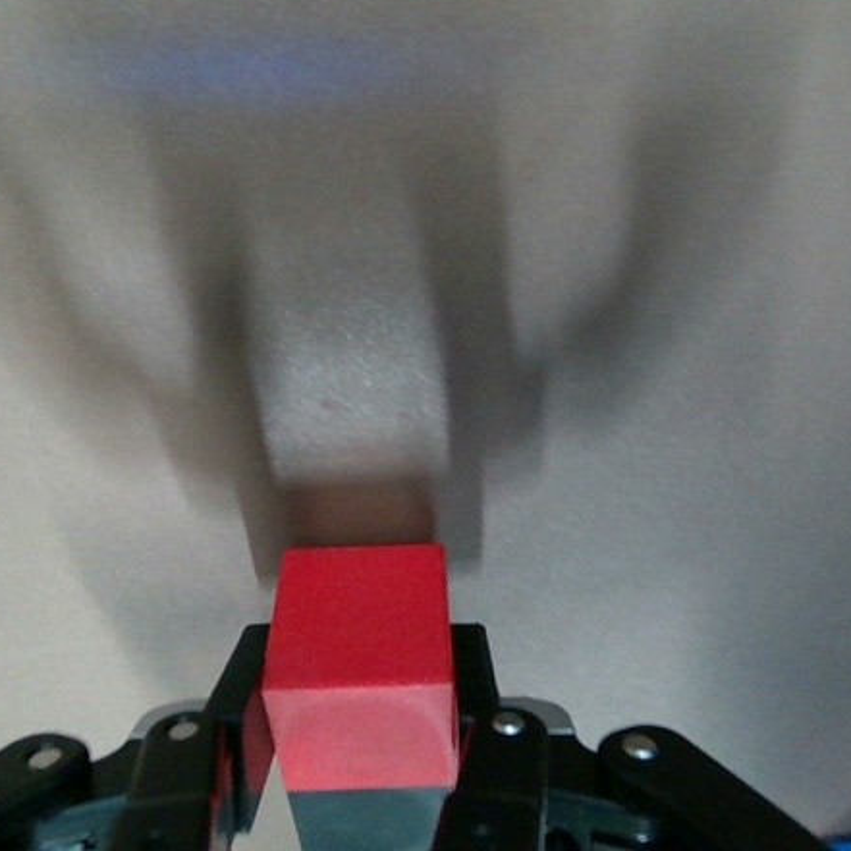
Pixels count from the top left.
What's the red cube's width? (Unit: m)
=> 0.034
